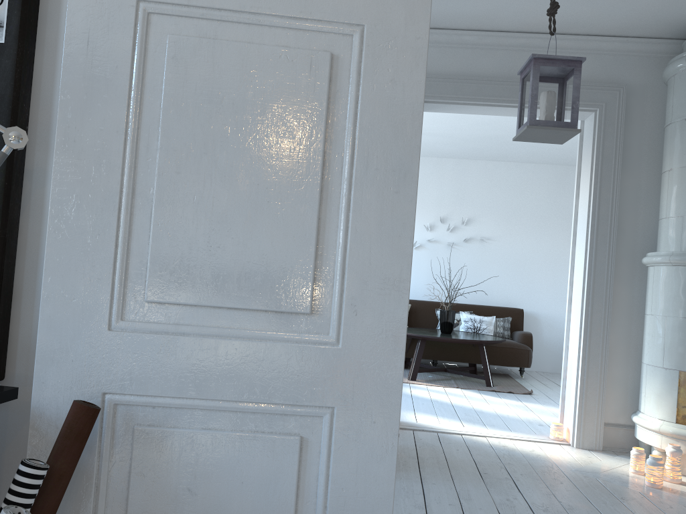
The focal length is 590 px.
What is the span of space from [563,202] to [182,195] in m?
7.71

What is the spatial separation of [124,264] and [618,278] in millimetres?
3786

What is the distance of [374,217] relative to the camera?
3.64ft

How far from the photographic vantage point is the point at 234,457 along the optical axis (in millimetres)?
1083

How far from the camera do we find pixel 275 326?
1101 mm

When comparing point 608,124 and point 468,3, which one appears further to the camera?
point 608,124

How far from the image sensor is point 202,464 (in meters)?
1.08

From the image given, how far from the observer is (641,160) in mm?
4100

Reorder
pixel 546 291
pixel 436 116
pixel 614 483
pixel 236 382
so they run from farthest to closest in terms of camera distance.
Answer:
pixel 546 291 > pixel 436 116 > pixel 614 483 > pixel 236 382

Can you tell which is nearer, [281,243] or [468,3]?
[281,243]

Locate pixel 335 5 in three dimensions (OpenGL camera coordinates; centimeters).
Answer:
(-1, 49, -111)

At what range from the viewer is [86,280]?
1069 millimetres

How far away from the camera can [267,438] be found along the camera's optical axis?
3.57 ft

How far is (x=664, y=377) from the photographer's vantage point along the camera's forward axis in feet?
11.9

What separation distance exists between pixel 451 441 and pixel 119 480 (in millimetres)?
3185

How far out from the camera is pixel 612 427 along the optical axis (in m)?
4.04

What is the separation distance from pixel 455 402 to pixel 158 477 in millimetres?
4537

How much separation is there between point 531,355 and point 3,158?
22.4 feet

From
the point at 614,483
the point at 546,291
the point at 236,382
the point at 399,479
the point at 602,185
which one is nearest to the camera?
the point at 236,382

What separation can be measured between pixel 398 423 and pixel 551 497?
2.27 metres

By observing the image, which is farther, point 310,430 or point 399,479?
point 399,479

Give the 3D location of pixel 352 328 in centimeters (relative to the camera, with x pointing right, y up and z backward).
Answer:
(2, -11, -110)

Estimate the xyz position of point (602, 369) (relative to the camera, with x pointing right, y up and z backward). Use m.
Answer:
(1.76, -0.69, -4.03)
